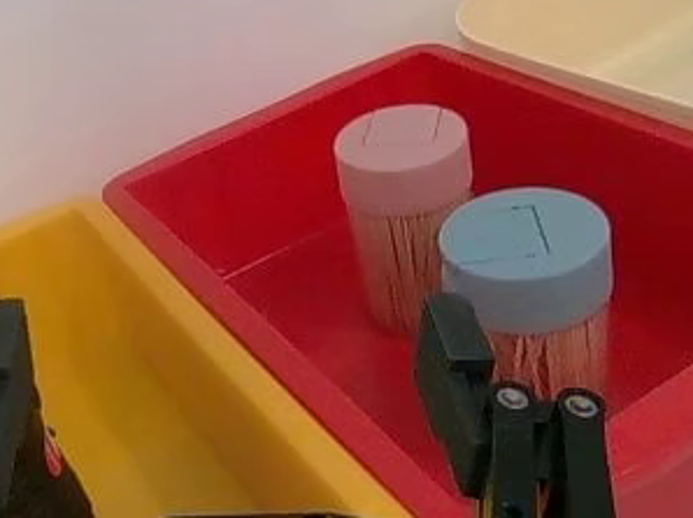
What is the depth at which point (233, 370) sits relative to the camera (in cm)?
27.1

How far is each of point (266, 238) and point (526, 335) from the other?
187 millimetres

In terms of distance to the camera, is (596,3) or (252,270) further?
(596,3)

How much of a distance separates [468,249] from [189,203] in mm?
165

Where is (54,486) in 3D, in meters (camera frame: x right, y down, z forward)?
(-0.074, 0.058, 0.226)

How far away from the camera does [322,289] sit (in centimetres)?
41.3

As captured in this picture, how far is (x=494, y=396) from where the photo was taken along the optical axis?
6.21 inches

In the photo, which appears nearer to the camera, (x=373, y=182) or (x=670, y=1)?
(x=373, y=182)

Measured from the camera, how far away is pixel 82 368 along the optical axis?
15.49 inches

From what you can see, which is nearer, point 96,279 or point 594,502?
point 594,502

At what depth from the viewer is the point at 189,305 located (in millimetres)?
301

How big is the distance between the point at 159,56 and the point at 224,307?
0.671 feet

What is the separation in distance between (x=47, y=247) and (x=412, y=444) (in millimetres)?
171

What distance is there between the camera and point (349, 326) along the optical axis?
389mm

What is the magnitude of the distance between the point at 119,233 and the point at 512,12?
9.52 inches

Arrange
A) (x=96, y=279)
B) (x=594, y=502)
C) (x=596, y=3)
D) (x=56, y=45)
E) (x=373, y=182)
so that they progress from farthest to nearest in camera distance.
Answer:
1. (x=596, y=3)
2. (x=56, y=45)
3. (x=96, y=279)
4. (x=373, y=182)
5. (x=594, y=502)

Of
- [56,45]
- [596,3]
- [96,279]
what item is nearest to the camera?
[96,279]

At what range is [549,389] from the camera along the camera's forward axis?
11.31 inches

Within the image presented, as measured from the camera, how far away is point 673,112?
13.58 inches

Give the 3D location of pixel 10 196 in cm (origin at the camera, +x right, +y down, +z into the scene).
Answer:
(-16.7, -3.1, 43.8)

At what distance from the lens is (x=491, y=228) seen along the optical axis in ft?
0.939

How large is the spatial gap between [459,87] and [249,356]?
19.9 centimetres

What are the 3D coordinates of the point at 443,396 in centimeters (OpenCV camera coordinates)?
(1.6, 2.4, 16.6)
